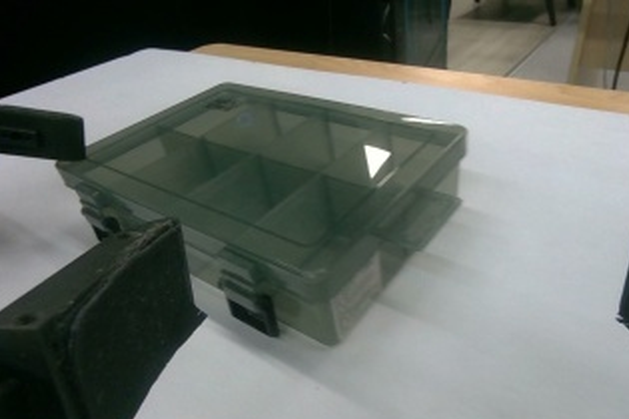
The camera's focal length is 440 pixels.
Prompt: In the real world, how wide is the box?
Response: Looks like 20.9 centimetres.

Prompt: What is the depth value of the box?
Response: About 24.1 centimetres.

